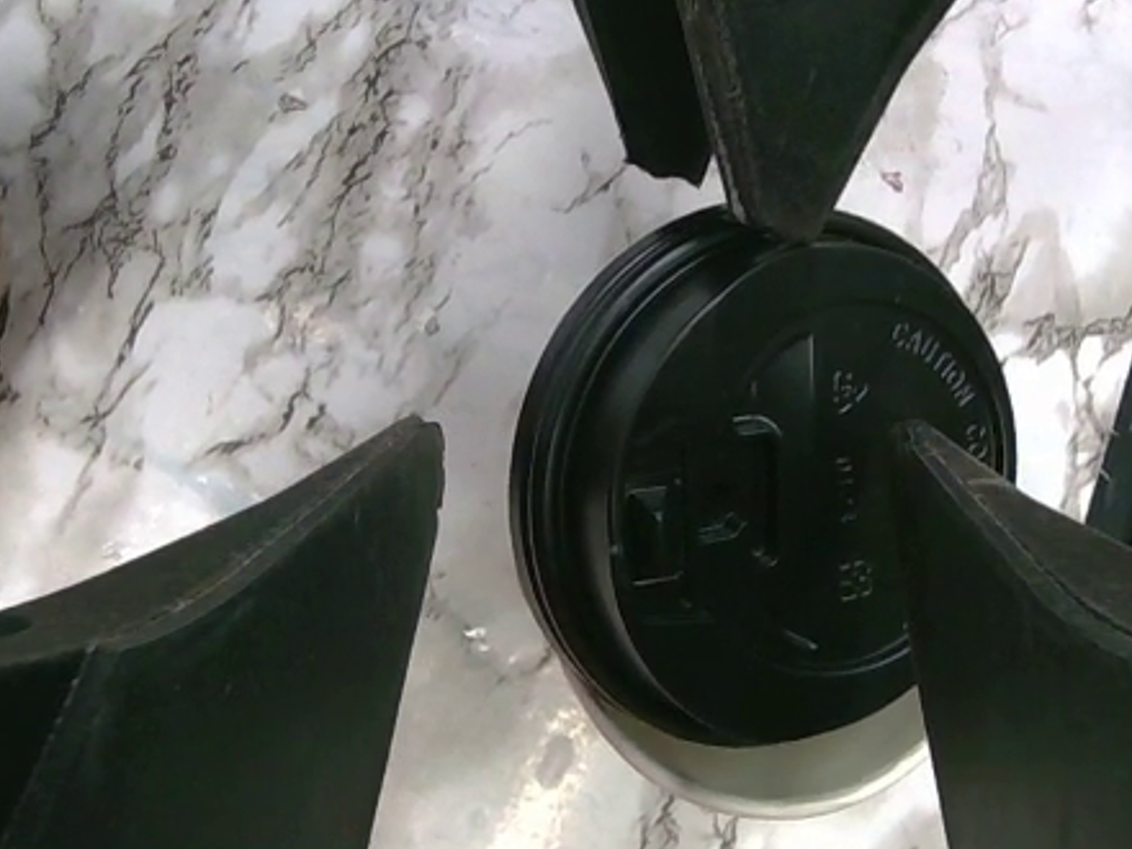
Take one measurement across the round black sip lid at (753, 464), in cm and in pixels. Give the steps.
Actual size ≈ 8.4 cm
Opposite edges: (635, 713), (867, 225)
Apparent size = √((867 - 635)² + (713 - 225)²) = 540 px
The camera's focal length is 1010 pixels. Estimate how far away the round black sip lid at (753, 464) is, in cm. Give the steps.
Distance = focal length × actual size / apparent size = 1010 × 8.4 / 540 = 15.7 cm
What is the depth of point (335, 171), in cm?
26.9
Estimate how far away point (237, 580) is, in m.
0.087
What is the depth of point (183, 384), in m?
0.246
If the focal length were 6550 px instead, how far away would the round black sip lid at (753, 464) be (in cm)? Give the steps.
Distance = focal length × actual size / apparent size = 6550 × 8.4 / 540 = 101.9 cm
